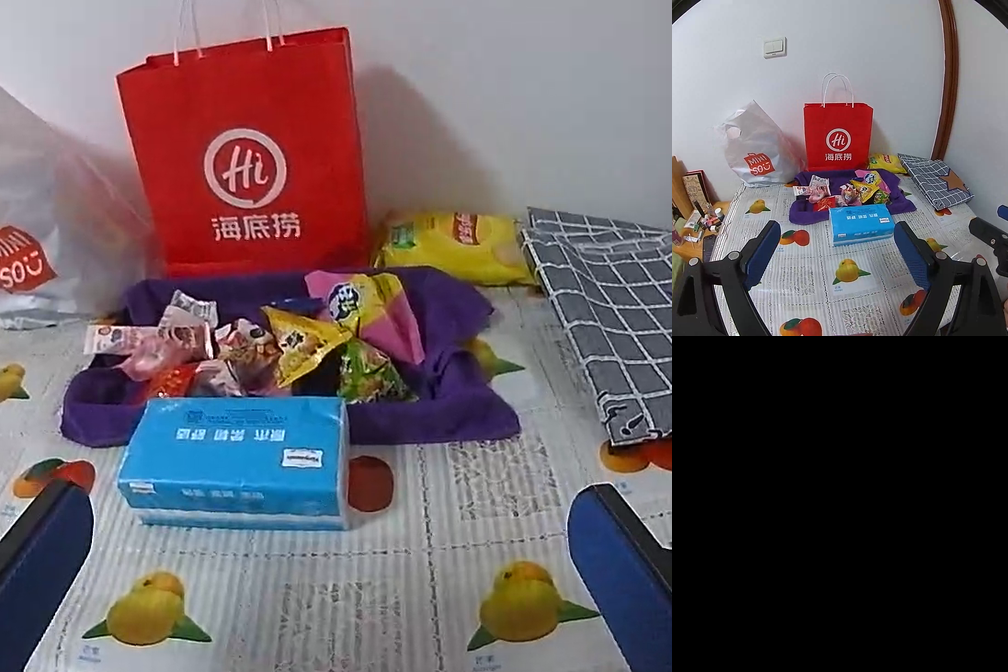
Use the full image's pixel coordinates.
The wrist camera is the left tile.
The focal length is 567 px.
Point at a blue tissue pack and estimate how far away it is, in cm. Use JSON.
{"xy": [238, 458], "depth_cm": 36.3}
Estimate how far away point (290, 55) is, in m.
0.464
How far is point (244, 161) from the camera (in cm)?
53.4
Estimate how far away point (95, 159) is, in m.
0.659
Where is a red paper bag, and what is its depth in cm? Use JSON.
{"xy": [247, 150], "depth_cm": 52.5}
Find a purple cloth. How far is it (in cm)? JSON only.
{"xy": [459, 334], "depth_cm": 50.4}
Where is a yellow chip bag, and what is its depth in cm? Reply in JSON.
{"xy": [454, 246], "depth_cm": 60.0}
